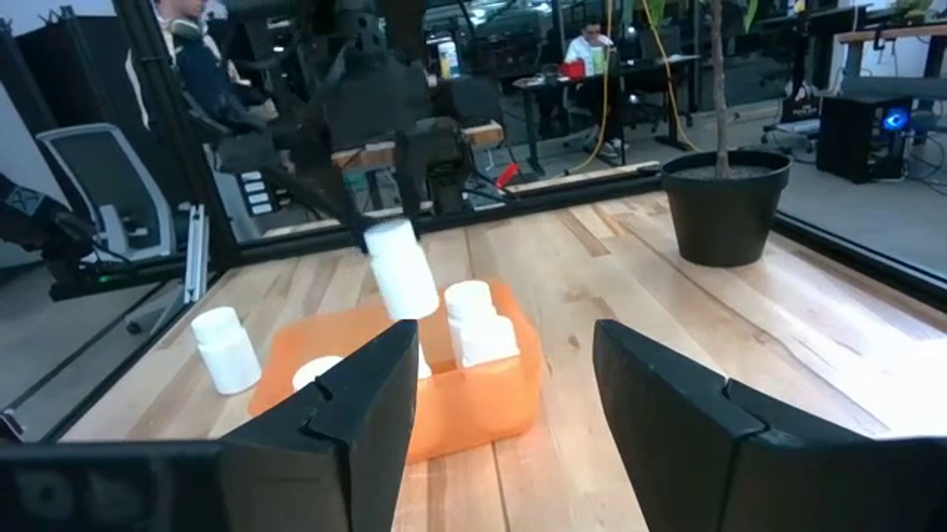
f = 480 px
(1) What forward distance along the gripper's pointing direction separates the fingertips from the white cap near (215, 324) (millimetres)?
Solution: 275 millimetres
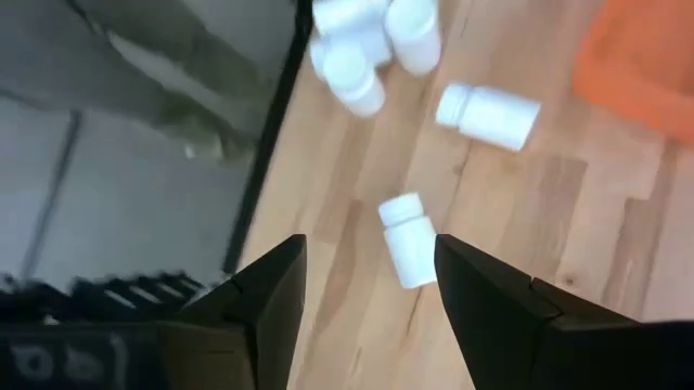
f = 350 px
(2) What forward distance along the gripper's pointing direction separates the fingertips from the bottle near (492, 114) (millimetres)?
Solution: 175 millimetres
